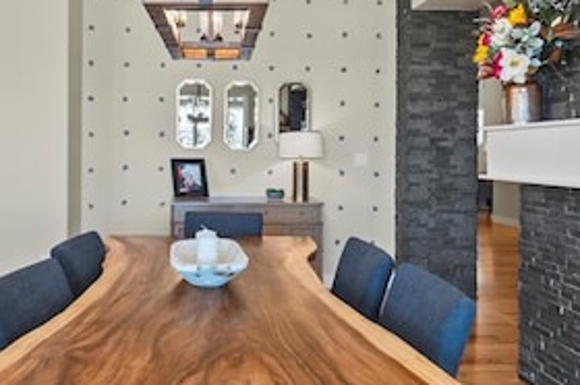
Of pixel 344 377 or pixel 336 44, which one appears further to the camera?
pixel 336 44

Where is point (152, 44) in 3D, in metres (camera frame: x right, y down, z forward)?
(-1.22, -1.30, 5.07)

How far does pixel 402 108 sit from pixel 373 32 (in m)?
0.77

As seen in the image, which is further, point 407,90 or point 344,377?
point 407,90

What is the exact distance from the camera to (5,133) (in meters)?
4.47

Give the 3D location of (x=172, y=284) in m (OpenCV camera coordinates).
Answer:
(-0.40, 0.30, 1.97)

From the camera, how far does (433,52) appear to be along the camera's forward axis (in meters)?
5.11

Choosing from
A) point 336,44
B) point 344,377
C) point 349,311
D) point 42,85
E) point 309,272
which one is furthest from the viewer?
point 336,44

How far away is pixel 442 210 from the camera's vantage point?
518cm

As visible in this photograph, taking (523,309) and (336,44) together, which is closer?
(523,309)

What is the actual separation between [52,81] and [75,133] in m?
0.53

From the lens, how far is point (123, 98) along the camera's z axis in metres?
5.10

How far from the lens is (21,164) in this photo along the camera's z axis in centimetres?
450

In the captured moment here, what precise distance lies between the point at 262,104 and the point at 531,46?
2731mm

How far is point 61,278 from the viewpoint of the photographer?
1.87 metres

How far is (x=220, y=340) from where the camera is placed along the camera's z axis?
141 centimetres

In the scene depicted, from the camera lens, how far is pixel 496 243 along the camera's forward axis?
8578 mm

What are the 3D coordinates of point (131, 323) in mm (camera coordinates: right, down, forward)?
(-408, 333, 1505)

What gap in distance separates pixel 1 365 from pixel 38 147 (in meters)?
3.69

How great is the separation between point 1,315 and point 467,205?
4.32 m

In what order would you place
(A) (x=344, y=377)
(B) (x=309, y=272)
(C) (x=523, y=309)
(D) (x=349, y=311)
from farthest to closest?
(C) (x=523, y=309) → (B) (x=309, y=272) → (D) (x=349, y=311) → (A) (x=344, y=377)

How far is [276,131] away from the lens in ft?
17.4

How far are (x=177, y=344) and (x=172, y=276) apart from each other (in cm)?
76
